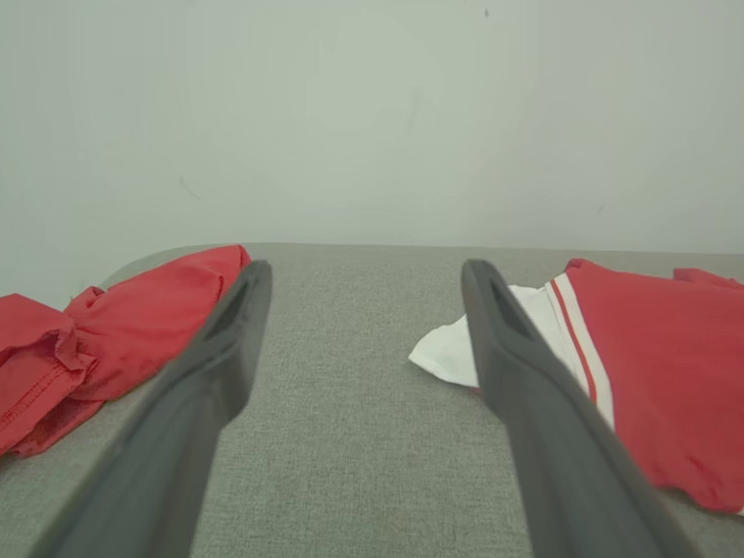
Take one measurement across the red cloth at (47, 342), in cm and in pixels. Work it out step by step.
Actual size ≈ 8.6 cm
Opposite edges: (24, 297), (87, 418)
Size in the image = √((87 - 24)² + (418 - 297)²) = 136 px
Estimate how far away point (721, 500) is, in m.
0.227
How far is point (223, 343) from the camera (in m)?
0.083
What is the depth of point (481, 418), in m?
0.282
